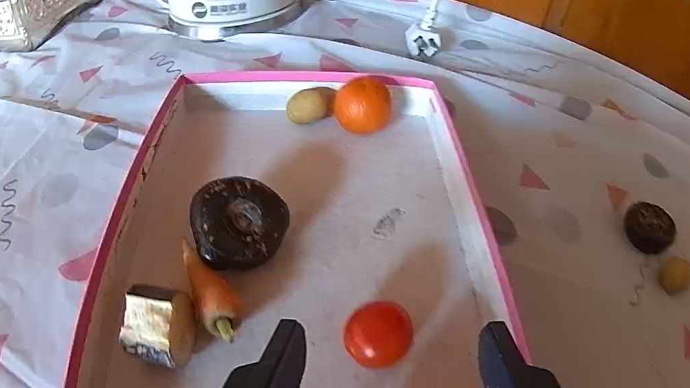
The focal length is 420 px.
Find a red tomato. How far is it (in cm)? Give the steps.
Location: (380, 327)
Edges: (343, 334), (412, 334)
Size in the image = 412 - 343 = 69 px
Real size ≈ 2.9 cm
Distance from the camera = focal length * real size / size in the image = 420 * 2.9 / 69 = 17.7 cm
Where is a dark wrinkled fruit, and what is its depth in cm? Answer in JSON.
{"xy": [237, 217], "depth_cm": 18.7}
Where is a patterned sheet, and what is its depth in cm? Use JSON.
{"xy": [60, 131], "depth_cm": 24.9}
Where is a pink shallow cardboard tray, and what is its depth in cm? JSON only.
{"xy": [388, 214], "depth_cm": 23.8}
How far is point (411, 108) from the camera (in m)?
0.300
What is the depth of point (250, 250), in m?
0.186
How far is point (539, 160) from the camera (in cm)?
30.7
